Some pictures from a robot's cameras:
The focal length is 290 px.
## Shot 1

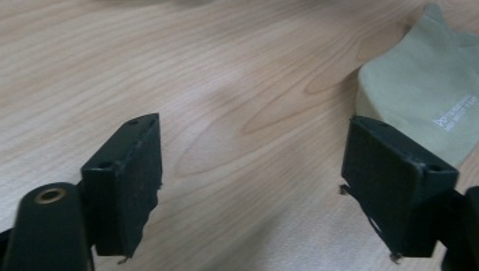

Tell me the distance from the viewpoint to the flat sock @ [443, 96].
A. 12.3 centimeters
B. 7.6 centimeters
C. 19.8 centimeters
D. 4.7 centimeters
C
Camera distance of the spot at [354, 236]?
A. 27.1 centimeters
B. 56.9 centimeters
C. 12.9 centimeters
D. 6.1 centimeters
C
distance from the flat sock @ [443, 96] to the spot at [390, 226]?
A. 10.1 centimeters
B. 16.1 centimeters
B
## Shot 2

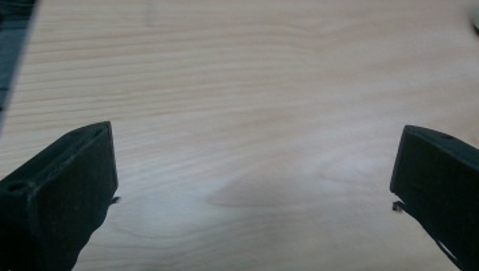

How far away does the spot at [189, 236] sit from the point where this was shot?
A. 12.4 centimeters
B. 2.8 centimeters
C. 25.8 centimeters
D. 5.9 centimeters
A
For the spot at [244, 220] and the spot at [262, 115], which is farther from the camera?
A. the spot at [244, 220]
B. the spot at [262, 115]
B
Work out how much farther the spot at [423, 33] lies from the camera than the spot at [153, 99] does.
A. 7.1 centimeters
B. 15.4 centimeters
A
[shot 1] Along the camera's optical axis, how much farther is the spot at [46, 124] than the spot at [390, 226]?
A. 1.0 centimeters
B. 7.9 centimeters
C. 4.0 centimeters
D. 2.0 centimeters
C
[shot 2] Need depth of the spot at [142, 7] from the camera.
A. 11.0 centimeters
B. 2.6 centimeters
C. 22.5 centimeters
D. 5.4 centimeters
C
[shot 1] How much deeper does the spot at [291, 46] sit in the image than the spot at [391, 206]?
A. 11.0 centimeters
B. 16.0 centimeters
A
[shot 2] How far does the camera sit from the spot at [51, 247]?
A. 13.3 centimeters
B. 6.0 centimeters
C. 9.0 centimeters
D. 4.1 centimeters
B
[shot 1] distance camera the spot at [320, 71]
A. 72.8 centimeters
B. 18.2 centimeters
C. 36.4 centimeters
B
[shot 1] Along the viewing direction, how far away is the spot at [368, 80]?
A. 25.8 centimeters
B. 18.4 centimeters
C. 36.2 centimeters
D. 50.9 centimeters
B
